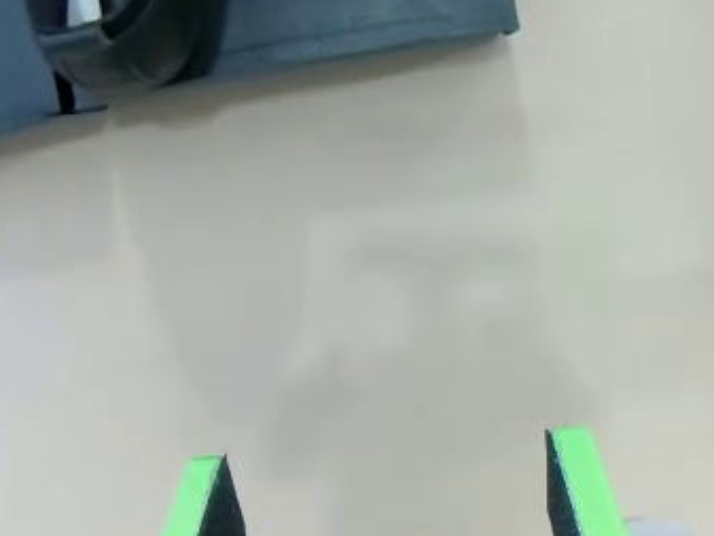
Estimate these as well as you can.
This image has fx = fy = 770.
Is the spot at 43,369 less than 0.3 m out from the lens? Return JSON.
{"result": false}
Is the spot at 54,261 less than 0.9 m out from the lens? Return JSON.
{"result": true}
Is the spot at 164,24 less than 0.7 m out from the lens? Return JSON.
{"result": true}
